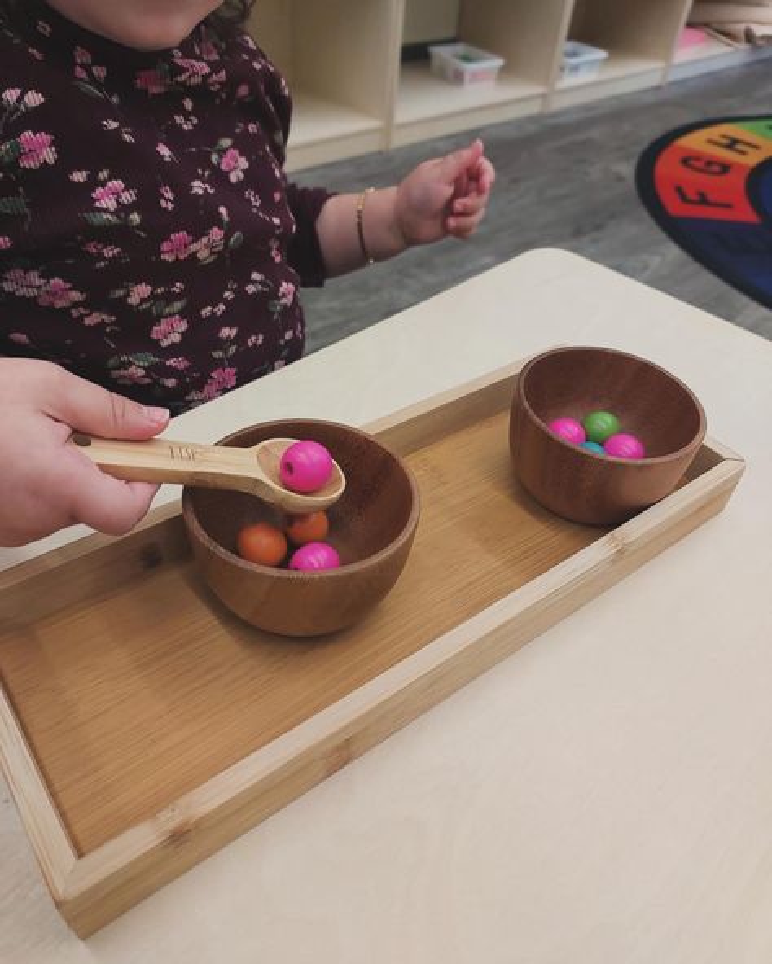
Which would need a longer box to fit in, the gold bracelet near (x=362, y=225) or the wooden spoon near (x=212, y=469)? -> Looks like the wooden spoon.
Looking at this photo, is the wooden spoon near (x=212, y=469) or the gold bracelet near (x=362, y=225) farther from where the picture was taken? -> The more distant is the gold bracelet.
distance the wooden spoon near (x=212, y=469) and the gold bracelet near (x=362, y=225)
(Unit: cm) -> Approximately 30.3 cm.
